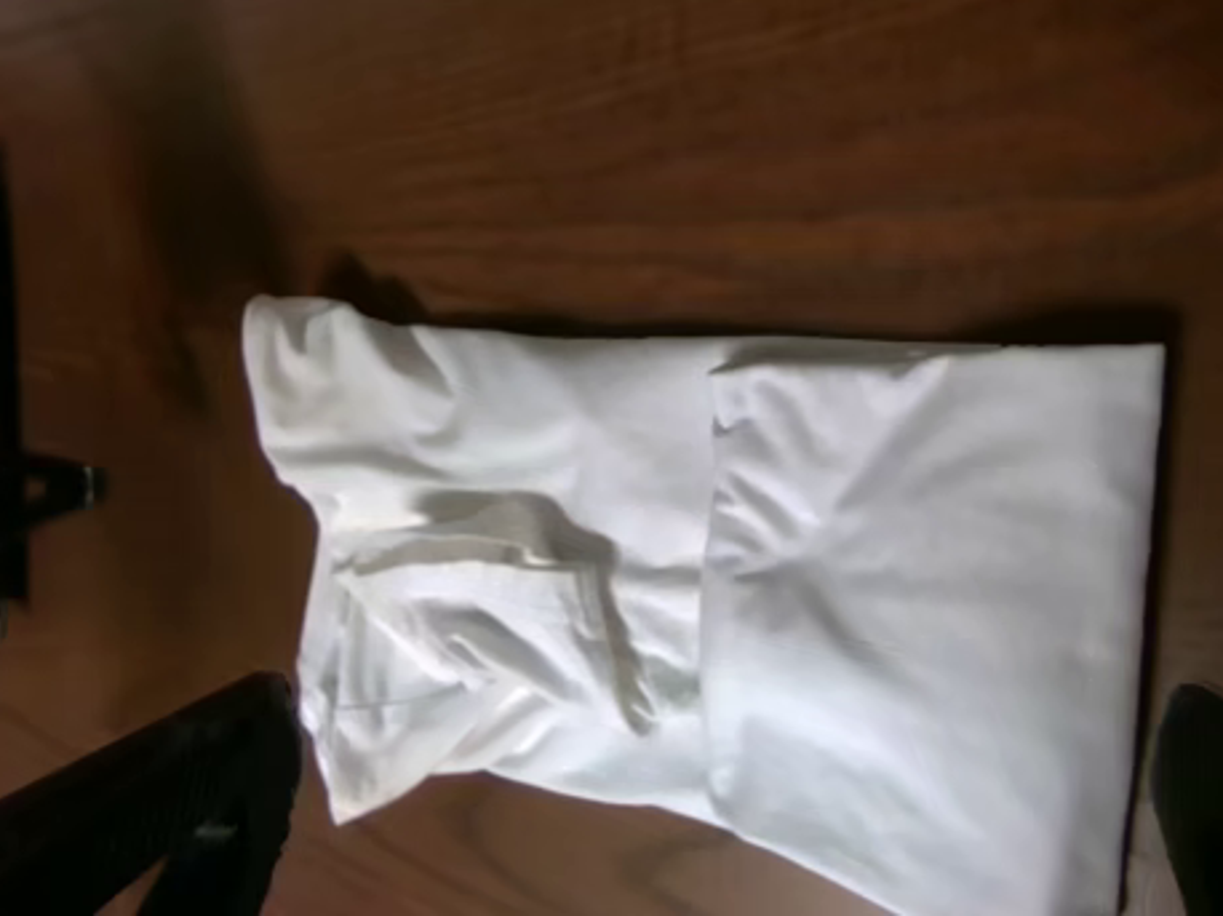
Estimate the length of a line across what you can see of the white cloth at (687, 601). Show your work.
Real span ≈ 17.4 cm
Edge pixels: (676, 810), (703, 341)
Span in the image = √((703 − 676)² + (810 − 341)²) = 470 px
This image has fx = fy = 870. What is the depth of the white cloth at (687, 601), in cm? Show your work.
Depth = focal length × real span ÷ span in the image = 870 × 17.4 ÷ 470 = 32.2 cm
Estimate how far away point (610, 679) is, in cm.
31.9
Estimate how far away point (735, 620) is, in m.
0.302
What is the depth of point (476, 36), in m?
0.363
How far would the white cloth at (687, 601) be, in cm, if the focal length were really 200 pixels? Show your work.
Depth = focal length × real span ÷ span in the image = 200 × 17.4 ÷ 470 = 7.4 cm
